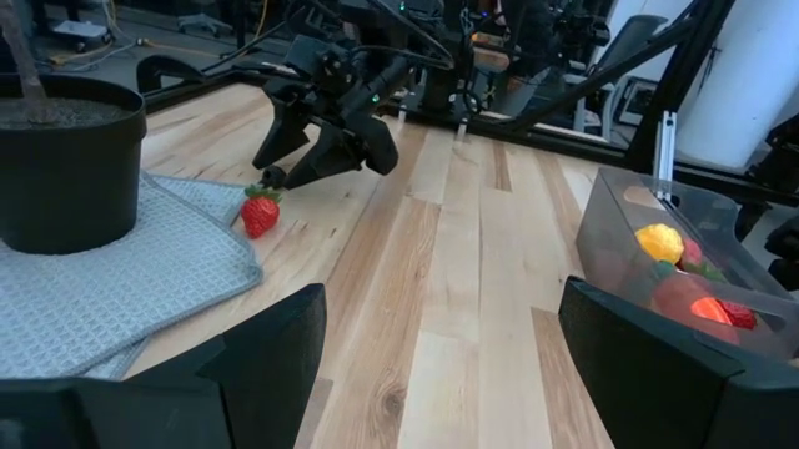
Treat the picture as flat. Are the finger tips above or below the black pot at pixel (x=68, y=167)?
below
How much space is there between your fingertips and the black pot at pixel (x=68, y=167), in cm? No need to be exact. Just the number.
27
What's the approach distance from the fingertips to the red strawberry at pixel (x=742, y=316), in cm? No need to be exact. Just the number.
14
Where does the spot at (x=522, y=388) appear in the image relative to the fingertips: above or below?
below
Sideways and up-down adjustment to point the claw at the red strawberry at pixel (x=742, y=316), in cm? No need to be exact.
right by 22; down by 9
